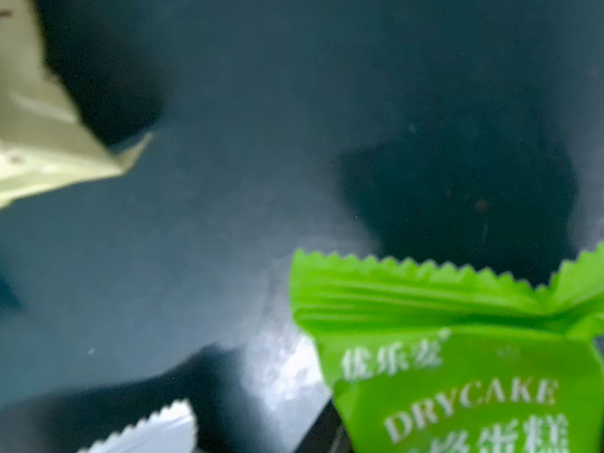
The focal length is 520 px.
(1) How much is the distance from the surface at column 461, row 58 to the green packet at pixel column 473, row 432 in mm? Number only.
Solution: 53
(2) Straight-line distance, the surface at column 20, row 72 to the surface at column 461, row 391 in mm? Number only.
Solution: 75
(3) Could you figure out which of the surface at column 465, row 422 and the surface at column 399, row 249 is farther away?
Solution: surface at column 399, row 249
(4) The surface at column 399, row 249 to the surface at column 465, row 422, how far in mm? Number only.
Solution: 32
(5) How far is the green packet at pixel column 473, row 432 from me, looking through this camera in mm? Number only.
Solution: 74
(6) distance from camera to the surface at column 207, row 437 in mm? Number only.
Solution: 127
